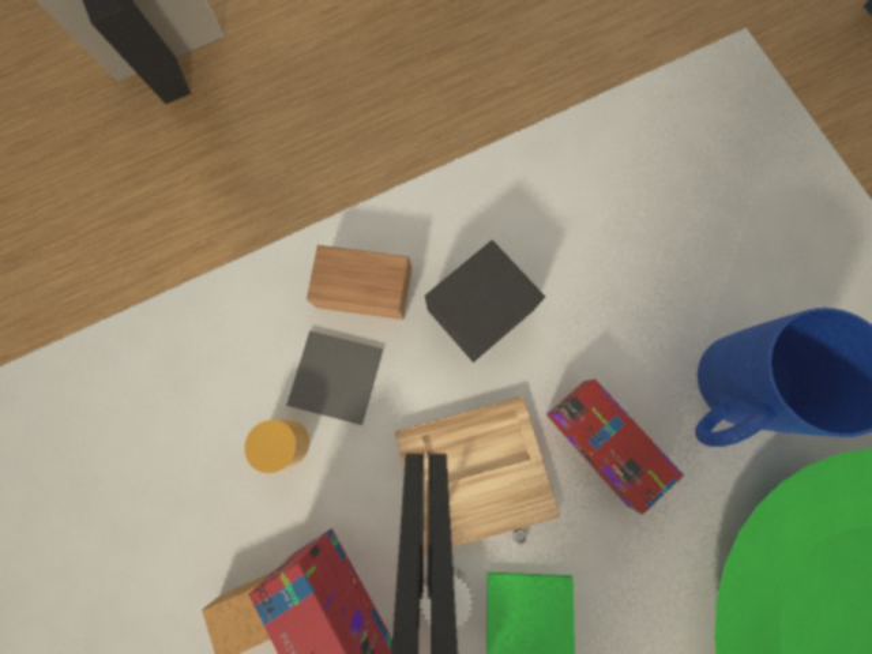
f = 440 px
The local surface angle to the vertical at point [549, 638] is 90 deg.
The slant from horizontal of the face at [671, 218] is 0 deg.
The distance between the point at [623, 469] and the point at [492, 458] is 9 cm.
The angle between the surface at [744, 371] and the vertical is 1 deg.
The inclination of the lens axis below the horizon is 79 deg.
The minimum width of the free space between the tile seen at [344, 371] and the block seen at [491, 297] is 5 cm.
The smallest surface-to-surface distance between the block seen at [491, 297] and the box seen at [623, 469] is 7 cm.
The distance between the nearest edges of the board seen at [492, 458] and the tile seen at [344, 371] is 3 cm.
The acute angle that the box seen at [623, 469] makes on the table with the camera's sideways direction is 50 deg.
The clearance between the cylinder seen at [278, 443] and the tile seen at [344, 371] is 1 cm.
